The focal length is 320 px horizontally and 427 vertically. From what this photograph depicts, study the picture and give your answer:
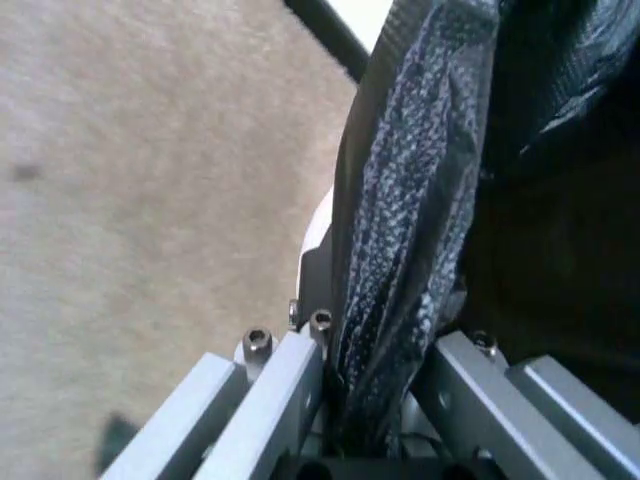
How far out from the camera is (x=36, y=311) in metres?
0.290

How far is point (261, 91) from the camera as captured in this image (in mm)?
450

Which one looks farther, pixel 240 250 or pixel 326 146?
pixel 326 146

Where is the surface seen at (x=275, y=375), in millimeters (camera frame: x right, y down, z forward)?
(-10, 23, 77)

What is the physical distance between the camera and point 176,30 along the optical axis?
37.9 cm

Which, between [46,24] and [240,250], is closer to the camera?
[46,24]

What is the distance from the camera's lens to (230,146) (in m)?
0.418

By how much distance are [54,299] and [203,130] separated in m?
0.203

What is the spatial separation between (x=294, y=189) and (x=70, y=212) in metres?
0.270

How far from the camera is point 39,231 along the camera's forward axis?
0.966 ft

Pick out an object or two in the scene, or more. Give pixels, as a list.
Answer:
- bag (410, 231)

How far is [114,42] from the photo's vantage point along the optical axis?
33.8cm

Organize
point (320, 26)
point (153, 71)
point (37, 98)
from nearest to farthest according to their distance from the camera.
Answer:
point (37, 98)
point (153, 71)
point (320, 26)

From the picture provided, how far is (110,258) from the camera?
32.8cm

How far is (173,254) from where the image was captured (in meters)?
0.368

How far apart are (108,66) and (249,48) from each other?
17.5 centimetres

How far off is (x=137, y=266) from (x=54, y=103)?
138mm

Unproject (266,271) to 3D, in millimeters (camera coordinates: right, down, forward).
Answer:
(-70, 29, 444)
